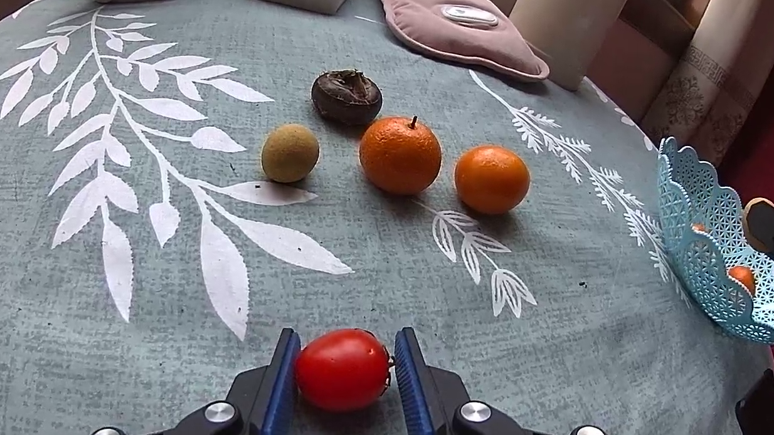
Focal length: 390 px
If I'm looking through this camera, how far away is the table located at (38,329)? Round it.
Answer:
approximately 10 centimeters
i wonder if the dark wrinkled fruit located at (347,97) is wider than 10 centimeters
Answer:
no
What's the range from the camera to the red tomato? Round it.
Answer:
approximately 11 centimeters
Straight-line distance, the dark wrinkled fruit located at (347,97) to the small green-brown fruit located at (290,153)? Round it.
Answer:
approximately 6 centimeters
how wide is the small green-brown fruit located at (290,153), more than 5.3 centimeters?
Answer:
no
